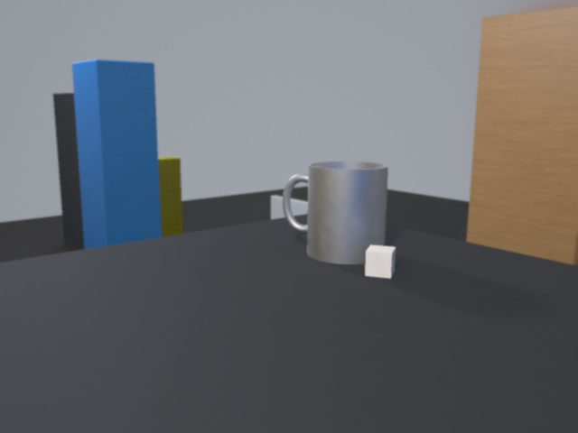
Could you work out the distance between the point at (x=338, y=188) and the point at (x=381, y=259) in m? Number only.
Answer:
0.091
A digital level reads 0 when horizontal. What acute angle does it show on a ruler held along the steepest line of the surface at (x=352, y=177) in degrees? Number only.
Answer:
90
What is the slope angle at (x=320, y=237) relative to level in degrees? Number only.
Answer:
90
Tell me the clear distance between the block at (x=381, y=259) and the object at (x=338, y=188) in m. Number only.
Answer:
0.020
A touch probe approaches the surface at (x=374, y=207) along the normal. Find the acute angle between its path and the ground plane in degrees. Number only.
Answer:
0
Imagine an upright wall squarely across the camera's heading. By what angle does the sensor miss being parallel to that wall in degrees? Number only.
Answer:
11
